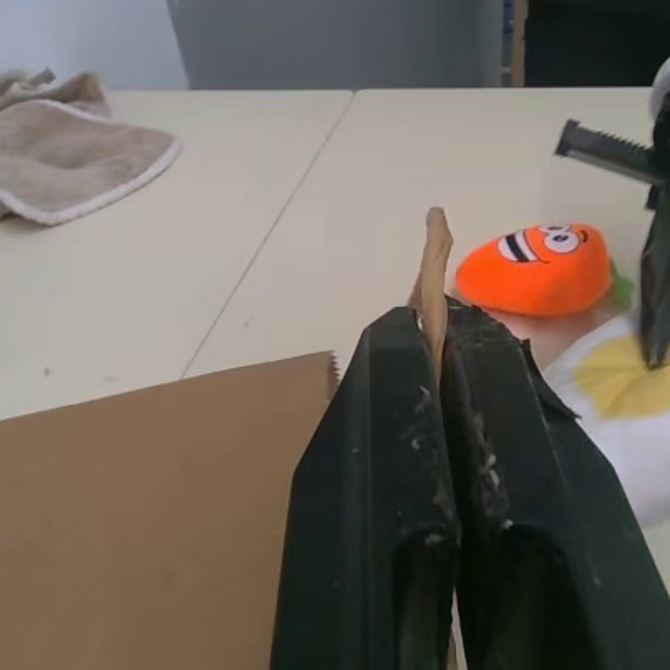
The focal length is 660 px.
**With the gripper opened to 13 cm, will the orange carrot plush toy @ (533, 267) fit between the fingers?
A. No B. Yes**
B

